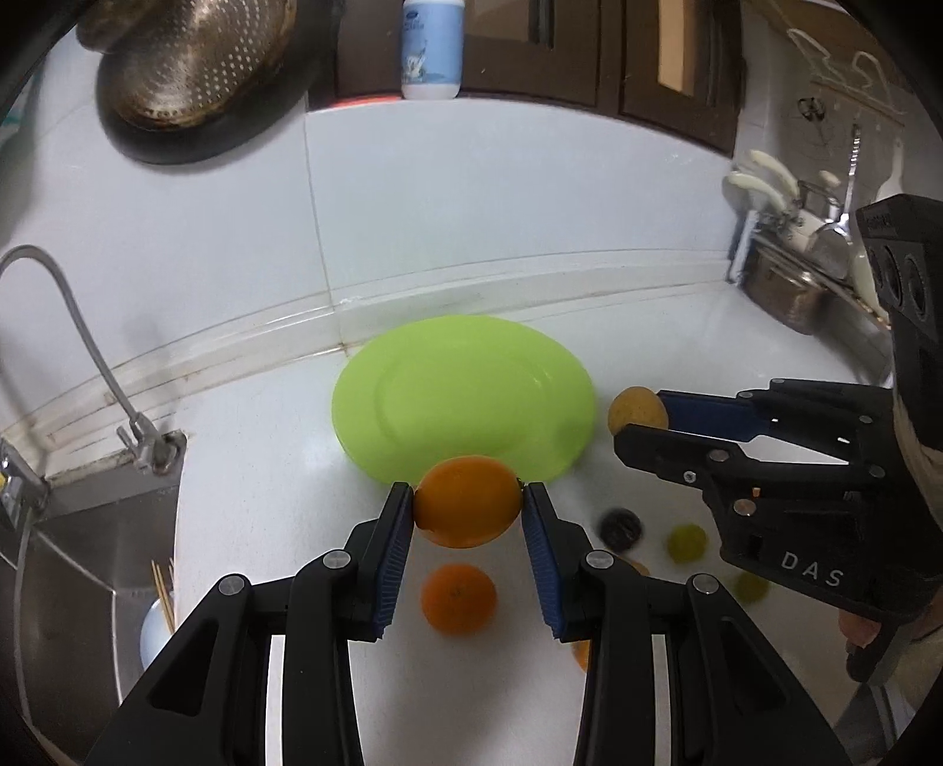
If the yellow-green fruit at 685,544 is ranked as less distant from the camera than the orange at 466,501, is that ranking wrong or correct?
wrong

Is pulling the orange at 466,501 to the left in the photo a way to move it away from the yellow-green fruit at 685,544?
yes

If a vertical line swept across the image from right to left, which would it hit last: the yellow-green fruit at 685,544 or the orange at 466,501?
the orange

